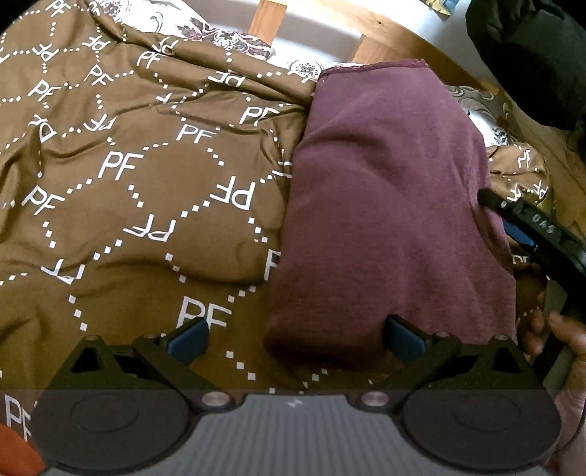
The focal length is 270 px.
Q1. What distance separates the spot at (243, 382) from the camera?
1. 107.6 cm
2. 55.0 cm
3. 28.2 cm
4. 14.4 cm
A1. 4. 14.4 cm

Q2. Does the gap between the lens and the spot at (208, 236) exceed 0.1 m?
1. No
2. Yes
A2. 2. Yes

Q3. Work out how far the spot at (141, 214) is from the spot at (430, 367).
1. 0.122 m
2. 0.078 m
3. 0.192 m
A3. 3. 0.192 m

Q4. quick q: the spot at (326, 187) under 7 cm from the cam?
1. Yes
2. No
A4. 2. No

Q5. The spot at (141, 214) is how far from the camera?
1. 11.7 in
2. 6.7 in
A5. 2. 6.7 in

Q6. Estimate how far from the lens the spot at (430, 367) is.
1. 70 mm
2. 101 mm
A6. 1. 70 mm

